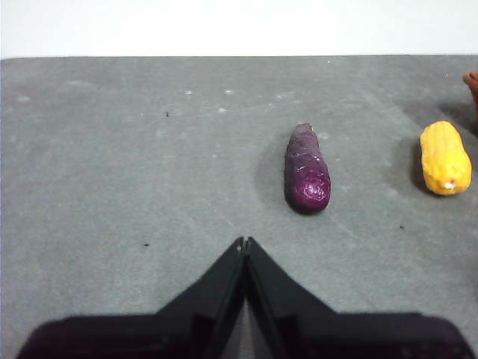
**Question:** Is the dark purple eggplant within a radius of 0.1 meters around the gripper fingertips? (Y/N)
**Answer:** N

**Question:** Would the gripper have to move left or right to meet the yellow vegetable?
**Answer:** right

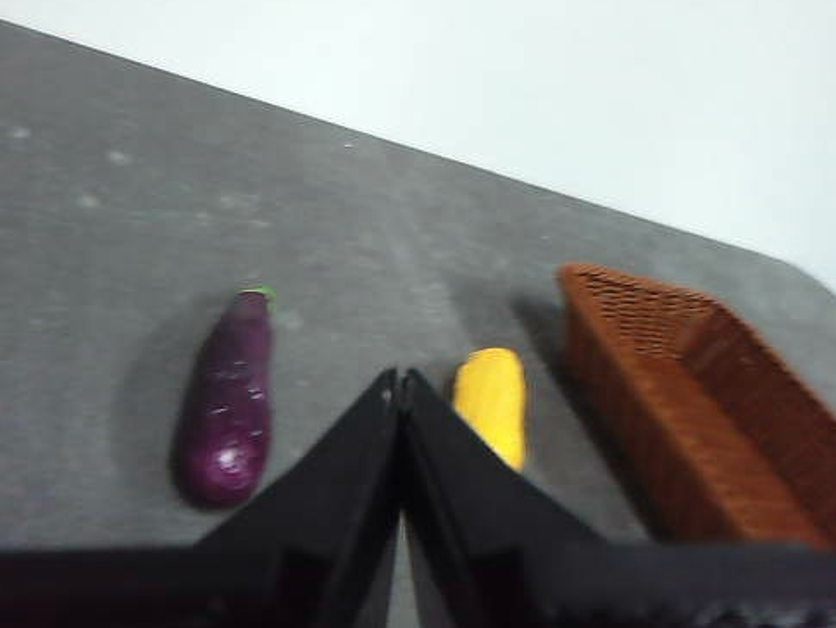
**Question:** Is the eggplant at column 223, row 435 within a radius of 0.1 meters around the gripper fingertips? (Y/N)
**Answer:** N

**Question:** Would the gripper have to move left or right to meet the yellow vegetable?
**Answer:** right

